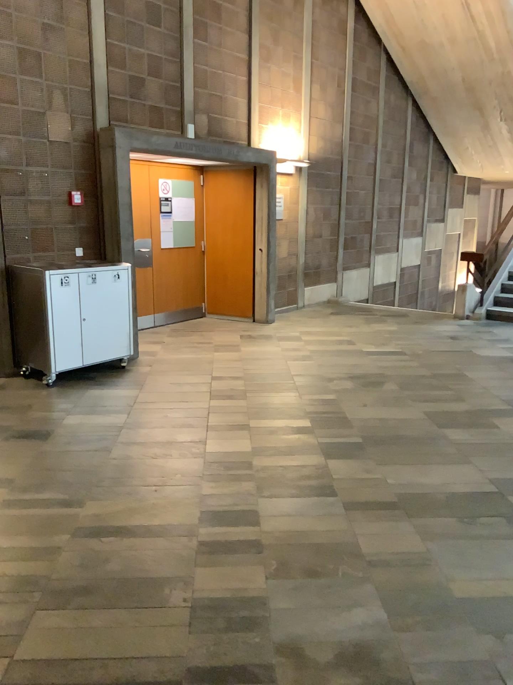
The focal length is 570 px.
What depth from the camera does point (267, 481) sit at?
3248mm

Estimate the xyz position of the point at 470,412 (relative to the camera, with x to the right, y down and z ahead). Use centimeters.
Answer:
(164, 55, 438)

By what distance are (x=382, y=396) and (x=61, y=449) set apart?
8.33ft

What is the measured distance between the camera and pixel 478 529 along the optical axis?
109 inches

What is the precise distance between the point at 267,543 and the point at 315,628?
576mm

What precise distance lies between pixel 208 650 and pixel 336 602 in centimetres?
55

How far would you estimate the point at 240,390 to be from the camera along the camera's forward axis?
481 cm

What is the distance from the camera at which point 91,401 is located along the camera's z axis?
14.9 ft

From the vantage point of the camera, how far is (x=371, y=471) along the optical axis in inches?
134

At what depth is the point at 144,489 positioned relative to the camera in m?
3.14

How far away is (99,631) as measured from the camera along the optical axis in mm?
2098

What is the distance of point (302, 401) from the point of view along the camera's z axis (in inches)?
180

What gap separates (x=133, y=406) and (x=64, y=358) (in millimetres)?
933

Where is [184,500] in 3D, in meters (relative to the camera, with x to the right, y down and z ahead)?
(-0.39, 0.85, 3.03)

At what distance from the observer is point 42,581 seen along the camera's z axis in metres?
2.37

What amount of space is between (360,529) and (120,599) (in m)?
1.17

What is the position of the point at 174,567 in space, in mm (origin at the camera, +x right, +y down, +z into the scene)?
(-364, 983, 2467)

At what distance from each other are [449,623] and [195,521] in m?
1.25
